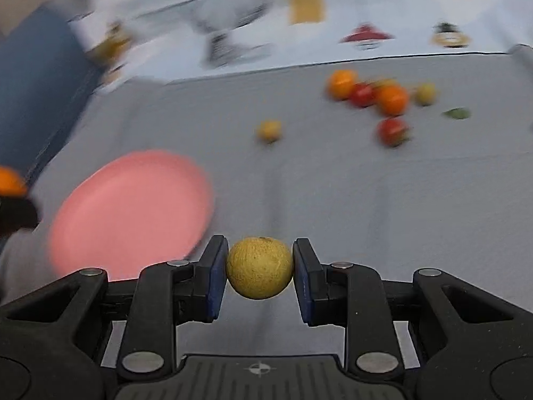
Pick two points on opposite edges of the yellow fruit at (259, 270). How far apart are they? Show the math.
True size: about 2.0 cm
Edge pixels: (259, 237), (259, 299)
Size in the image = 299 - 237 = 62 px
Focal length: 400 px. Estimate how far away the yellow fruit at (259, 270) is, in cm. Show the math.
Depth = focal length * true size / size in the image = 400 * 2.0 / 62 = 12.9 cm
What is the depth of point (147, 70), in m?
0.692
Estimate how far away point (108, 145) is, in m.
0.551
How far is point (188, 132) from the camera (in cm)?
54.7
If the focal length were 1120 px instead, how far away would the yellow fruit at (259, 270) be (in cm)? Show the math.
Depth = focal length * true size / size in the image = 1120 * 2.0 / 62 = 36.1 cm
